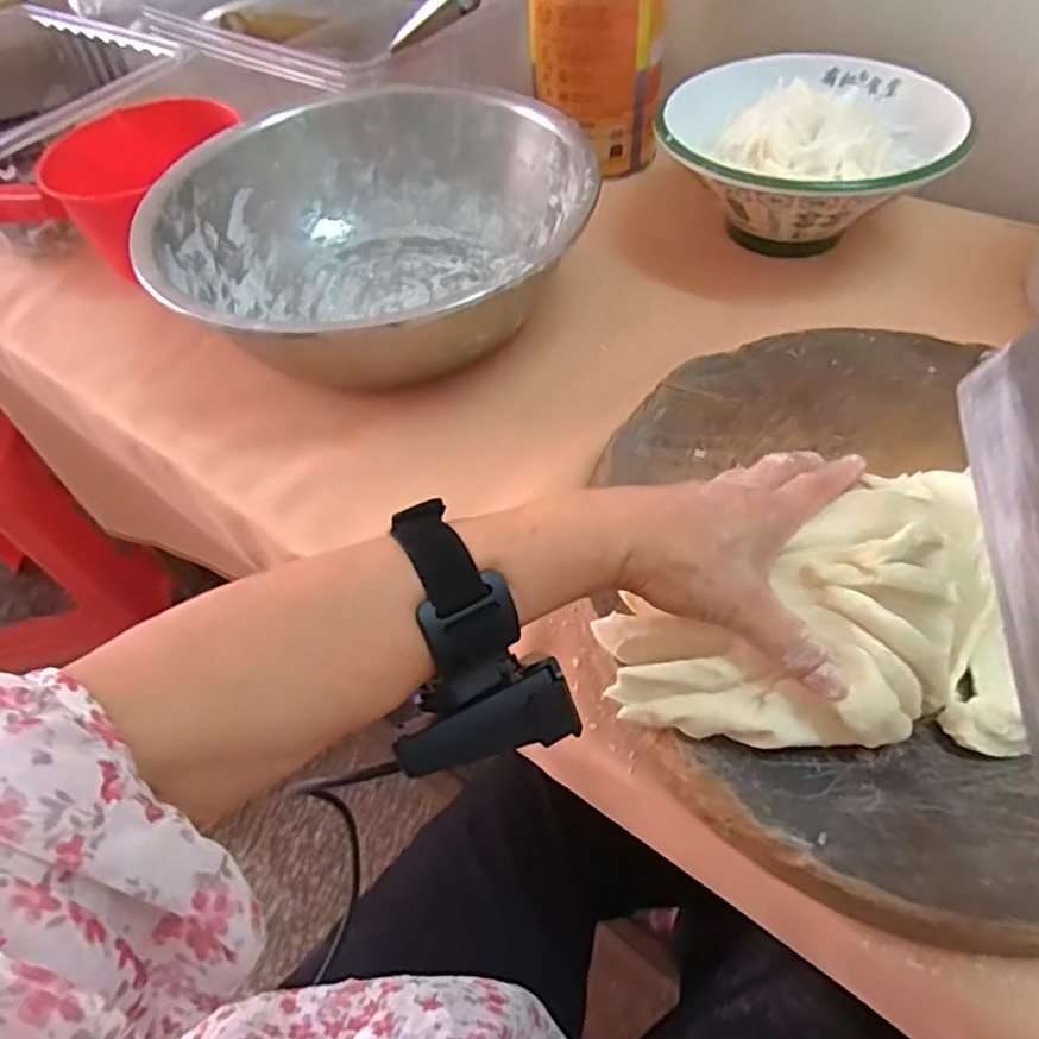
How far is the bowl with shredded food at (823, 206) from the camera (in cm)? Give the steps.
Edge pixels: (654, 131), (975, 131)
Real span ~ 27.2 cm
Apparent span = 975 - 654 = 321 px
Focal length ~ 700 px
Depth = focal length * real span / apparent span = 700 * 27.2 / 321 = 59.3 cm
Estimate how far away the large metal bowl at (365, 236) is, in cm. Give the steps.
Edge pixels: (142, 286), (597, 163)
Real span ~ 38.3 cm
Apparent span = sqrt((597 - 142)**2 + (286 - 163)**2) = 471 px
Depth = focal length * real span / apparent span = 700 * 38.3 / 471 = 56.9 cm
